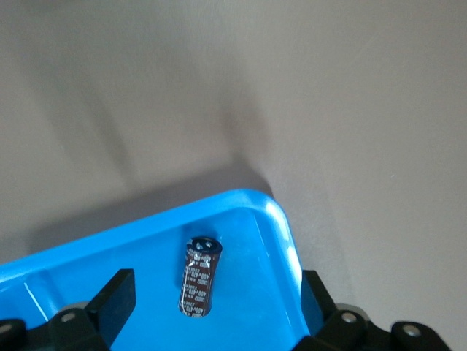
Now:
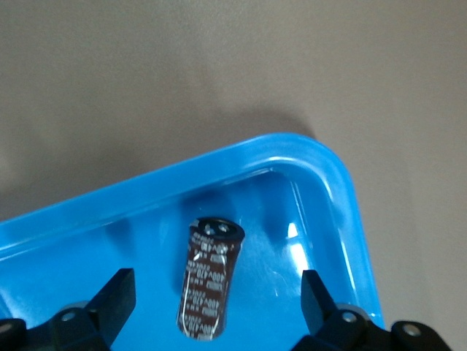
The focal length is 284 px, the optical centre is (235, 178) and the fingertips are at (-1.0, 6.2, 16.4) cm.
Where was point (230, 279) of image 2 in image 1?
[212, 277]
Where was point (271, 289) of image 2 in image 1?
[242, 284]
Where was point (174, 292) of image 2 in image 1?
[176, 286]
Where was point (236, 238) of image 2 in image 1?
[217, 251]
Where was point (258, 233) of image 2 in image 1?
[232, 247]
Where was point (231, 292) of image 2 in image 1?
[214, 286]
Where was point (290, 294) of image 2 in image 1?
[256, 288]
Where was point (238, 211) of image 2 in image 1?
[219, 234]
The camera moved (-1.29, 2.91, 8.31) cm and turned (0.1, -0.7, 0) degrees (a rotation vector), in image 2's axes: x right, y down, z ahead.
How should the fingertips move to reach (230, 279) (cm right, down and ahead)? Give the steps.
Same point in image 1: (212, 277)
Lens distortion: small, but the shift is too small to rely on once the turn is undone
Estimated depth: about 14.6 cm
Right of the camera = (x - centre x) * depth / focal length = (230 - 235) * 14.6 / 284 = -0.3 cm
Down from the camera = (y - centre y) * depth / focal length = (279 - 178) * 14.6 / 284 = 5.2 cm
Offset = (right, down, depth) - fingertips = (-0.3, 5.2, 14.6) - (-1.0, 6.2, 16.4) = (0.7, -1.0, -1.8) cm
Between the fingers? maybe
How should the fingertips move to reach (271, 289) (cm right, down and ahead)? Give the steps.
Same point in image 1: (242, 284)
Lens distortion: small
With the camera's turn undone = (242, 284) rotated by (-0.1, 0.7, 0) degrees = (245, 285)
Disparity in x = 245 - 271 = -26 px
Pixels from centre = 245 - 235 = 10 px
Depth = (focal length * move right - pixels from centre * move ahead) / disparity = (284 * (-1.29) - 10 * 8.31) / (-26) = (-366.36 - 83.1) / (-26) = -449.46 / (-26) = 17.3 cm
Right of the camera = (x - centre x) * depth / focal length = (271 - 235) * 17.3 / 284 = 2.2 cm
Down from the camera = (y - centre y) * depth / focal length = (289 - 178) * 17.3 / 284 = 6.8 cm
Offset = (right, down, depth) - fingertips = (2.2, 6.8, 17.3) - (-1.0, 6.2, 16.4) = (3.2, 0.6, 0.9) cm
Between the fingers? maybe
